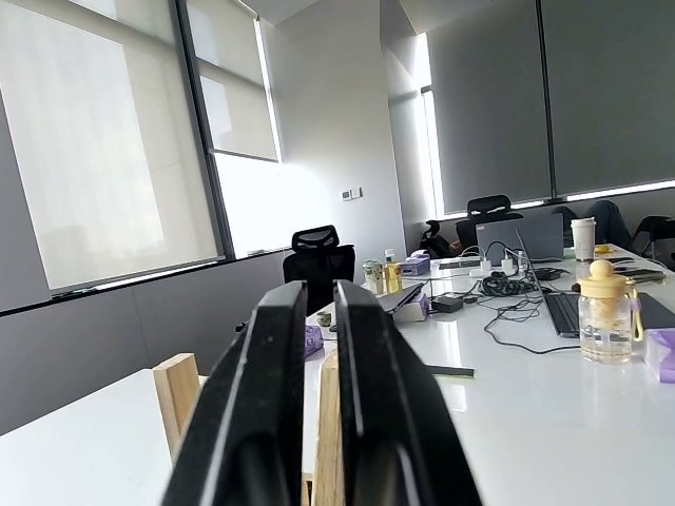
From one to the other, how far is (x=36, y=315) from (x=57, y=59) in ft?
3.72

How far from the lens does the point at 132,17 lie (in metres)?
1.71

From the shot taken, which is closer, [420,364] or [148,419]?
[420,364]

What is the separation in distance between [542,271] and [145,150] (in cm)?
198.5

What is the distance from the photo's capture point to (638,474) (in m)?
0.35

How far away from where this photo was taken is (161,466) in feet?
1.64

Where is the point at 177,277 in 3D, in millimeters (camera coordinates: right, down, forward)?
(-806, 37, 1729)

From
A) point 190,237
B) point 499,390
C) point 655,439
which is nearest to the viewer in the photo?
point 655,439

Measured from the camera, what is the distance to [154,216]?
5.790ft

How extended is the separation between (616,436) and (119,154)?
2.03m

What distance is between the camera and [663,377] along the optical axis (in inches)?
19.45

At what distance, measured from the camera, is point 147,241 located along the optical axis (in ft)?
5.65

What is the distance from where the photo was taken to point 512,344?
70.9 cm

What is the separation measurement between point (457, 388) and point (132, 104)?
200.3cm

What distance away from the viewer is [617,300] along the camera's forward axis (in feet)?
1.85

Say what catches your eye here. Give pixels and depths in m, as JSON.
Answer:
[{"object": "yellow cap", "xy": [602, 283], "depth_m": 0.565}]

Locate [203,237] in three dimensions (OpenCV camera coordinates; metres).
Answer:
(-0.789, -0.211, 2.033)

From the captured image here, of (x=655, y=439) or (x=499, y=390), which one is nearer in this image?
(x=655, y=439)
